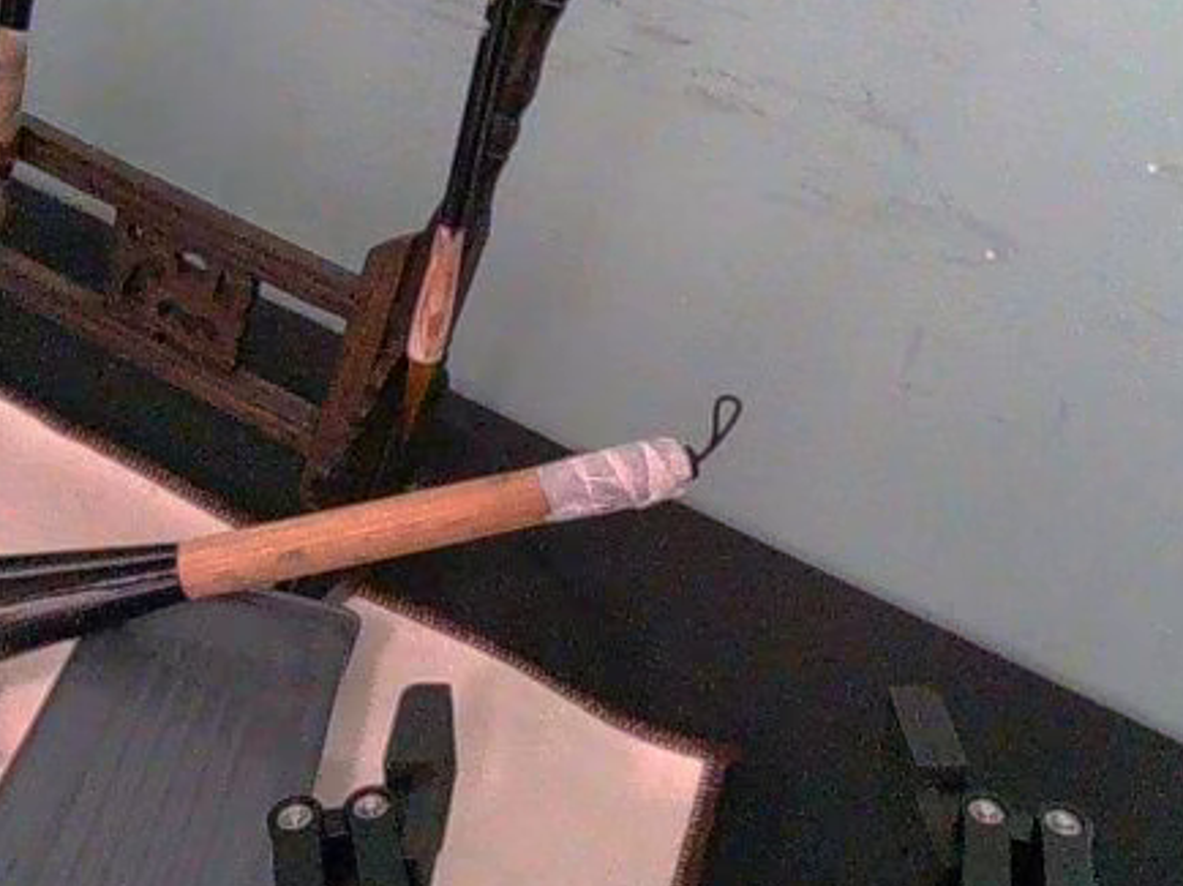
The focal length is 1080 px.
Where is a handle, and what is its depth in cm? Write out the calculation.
Position in the image: (631, 475)
Endpoints: (179, 569), (689, 465)
Span in the image = √((689 − 179)² + (569 − 465)²) = 520 px
Physical span ≈ 11.5 cm
Depth = focal length × physical span / span in the image = 1080 × 11.5 / 520 = 23.9 cm
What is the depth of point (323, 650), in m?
0.258
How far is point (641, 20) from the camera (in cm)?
41.5
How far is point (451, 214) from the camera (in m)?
0.274
